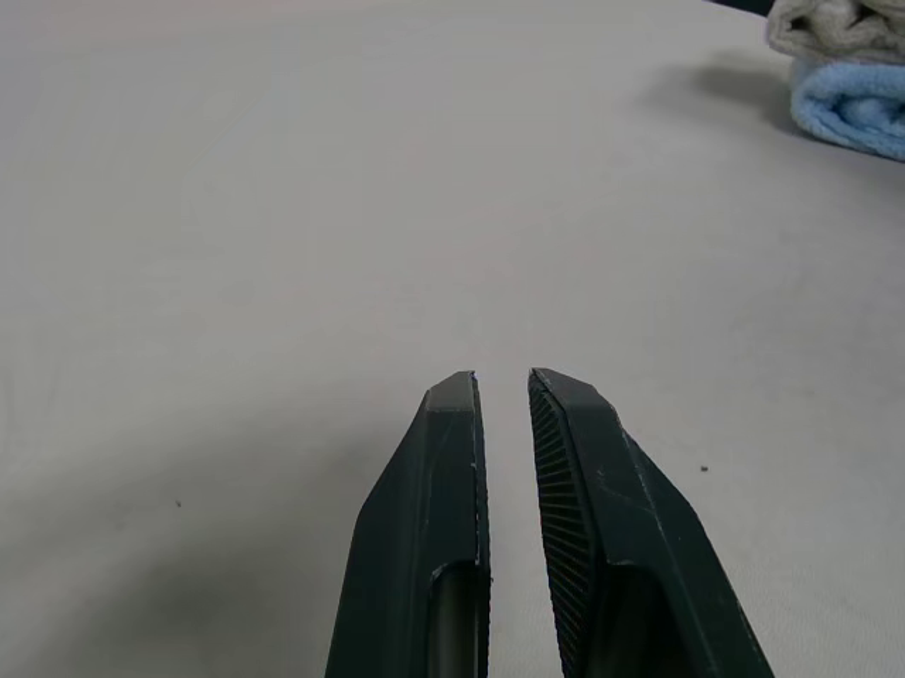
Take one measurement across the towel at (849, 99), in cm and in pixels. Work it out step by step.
Real size ≈ 4.5 cm
Endpoints: (847, 145), (852, 64)
Apparent size = sqrt((852 - 847)^2 + (145 - 64)^2) = 81 px
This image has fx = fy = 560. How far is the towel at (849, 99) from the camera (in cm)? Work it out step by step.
Depth = focal length * real size / apparent size = 560 * 4.5 / 81 = 31.1 cm
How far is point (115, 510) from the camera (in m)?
0.131
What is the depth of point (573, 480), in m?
0.068
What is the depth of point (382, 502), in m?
0.068
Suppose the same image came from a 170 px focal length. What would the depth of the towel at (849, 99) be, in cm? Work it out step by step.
Depth = focal length * real size / apparent size = 170 * 4.5 / 81 = 9.4 cm
